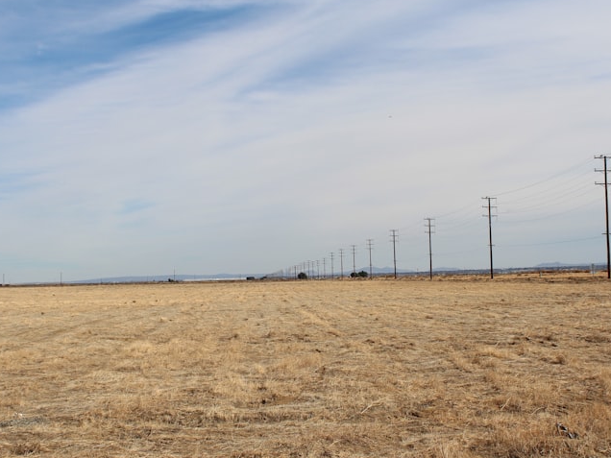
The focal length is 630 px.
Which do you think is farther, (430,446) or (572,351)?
(572,351)

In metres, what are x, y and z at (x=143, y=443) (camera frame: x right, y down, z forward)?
(-2.22, 2.95, 8.44)

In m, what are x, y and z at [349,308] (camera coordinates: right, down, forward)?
(2.65, 4.90, 38.21)

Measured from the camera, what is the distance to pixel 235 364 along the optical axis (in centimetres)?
1579

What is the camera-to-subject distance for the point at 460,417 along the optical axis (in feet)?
31.6

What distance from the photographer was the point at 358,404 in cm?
1071

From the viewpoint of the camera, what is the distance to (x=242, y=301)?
54067 mm

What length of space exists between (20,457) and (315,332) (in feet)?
53.6

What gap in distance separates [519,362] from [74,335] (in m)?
16.9

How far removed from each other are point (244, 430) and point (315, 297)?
49249mm

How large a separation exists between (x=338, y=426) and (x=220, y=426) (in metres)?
1.79

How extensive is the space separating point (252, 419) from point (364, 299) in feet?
136

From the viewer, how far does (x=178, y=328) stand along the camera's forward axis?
86.6 feet

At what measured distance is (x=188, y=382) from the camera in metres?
13.1

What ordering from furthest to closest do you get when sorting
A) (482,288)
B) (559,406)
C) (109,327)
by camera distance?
(482,288) > (109,327) > (559,406)

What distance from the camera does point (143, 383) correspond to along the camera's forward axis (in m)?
13.1

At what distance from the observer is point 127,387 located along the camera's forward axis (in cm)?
1264

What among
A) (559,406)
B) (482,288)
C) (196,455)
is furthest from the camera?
(482,288)

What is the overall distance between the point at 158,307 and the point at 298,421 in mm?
37501

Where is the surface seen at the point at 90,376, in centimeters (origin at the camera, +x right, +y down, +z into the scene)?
(-492, 340, 1409)

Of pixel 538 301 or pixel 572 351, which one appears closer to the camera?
pixel 572 351

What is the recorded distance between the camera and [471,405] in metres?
10.4

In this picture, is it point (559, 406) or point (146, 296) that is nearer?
point (559, 406)
